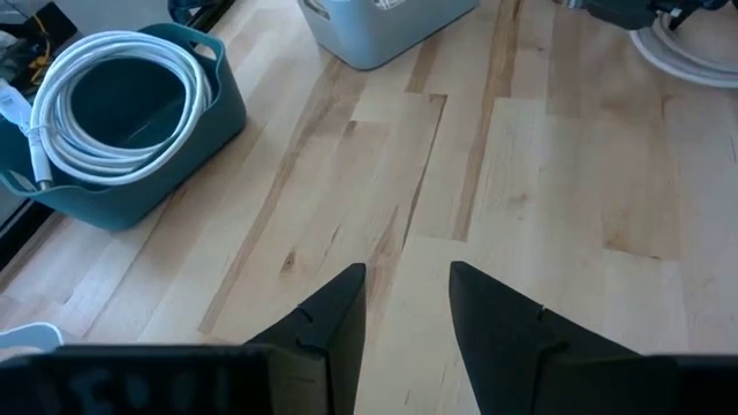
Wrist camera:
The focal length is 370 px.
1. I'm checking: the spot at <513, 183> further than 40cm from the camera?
No
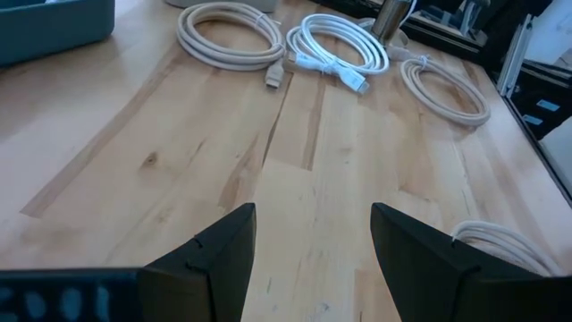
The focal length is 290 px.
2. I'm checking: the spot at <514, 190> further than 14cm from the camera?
Yes
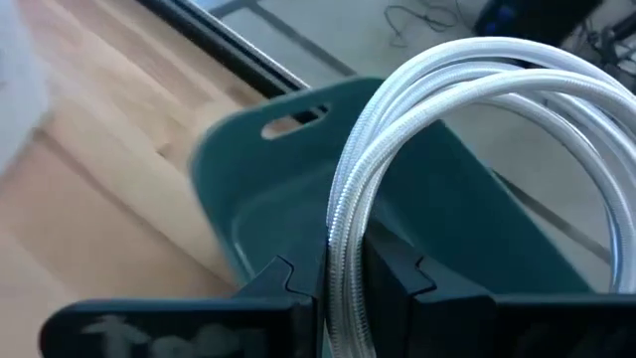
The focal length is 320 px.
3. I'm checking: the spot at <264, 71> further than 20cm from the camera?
Yes
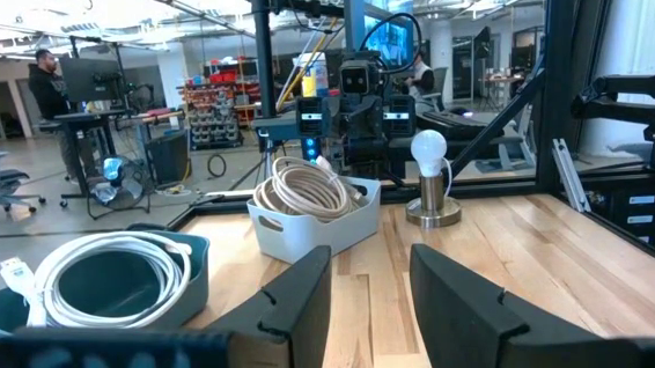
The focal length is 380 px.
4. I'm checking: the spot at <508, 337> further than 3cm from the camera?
Yes
